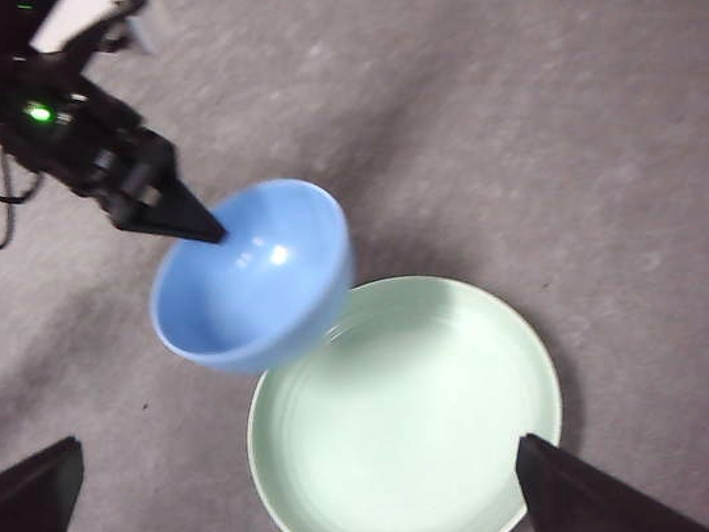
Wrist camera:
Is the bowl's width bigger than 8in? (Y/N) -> N.
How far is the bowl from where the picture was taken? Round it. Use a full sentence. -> Measured from the camera, the bowl is 17in away.
